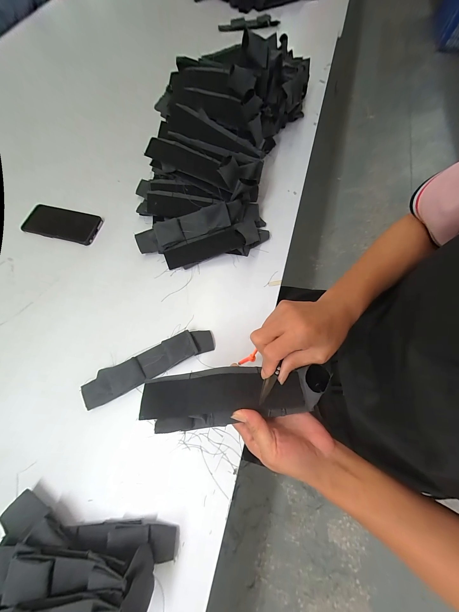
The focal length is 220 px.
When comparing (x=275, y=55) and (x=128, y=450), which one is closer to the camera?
(x=128, y=450)

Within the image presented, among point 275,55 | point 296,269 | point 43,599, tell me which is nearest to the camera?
point 43,599

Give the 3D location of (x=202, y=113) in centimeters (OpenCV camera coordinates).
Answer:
(-5.1, -37.3, 43.0)

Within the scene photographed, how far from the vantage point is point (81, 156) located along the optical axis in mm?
691

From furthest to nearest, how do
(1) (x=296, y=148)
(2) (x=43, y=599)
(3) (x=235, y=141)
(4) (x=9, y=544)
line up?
(1) (x=296, y=148), (3) (x=235, y=141), (4) (x=9, y=544), (2) (x=43, y=599)

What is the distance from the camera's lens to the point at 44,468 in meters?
0.336

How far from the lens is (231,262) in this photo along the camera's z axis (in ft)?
1.548

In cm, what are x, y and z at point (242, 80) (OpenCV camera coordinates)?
(2.6, -45.6, 44.9)

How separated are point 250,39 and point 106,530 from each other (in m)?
0.849

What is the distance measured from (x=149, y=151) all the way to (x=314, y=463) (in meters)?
0.573

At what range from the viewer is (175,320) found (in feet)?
1.393

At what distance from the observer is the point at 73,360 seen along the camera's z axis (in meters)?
0.392

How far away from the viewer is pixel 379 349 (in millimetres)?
252

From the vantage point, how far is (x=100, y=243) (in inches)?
20.03

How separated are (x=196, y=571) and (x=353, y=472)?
26.5 centimetres

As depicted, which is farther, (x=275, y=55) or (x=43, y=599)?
(x=275, y=55)

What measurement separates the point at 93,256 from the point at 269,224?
0.402m

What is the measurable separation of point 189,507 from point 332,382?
27.8 centimetres

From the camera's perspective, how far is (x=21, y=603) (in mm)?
251

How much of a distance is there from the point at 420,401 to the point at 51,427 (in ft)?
1.585

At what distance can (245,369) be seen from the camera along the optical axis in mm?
249

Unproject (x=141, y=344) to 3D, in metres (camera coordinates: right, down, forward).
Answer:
(-0.160, 0.070, 0.405)

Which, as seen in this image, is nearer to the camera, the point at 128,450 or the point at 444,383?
the point at 444,383
